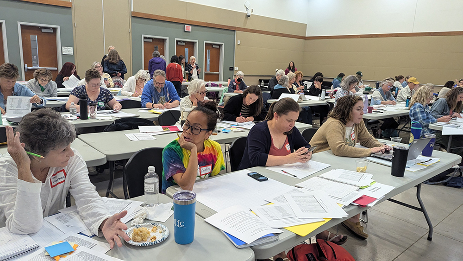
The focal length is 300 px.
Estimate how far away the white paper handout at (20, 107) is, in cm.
308.6
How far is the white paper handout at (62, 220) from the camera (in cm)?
127.5
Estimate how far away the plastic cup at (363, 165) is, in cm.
211.1
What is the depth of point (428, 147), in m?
2.539
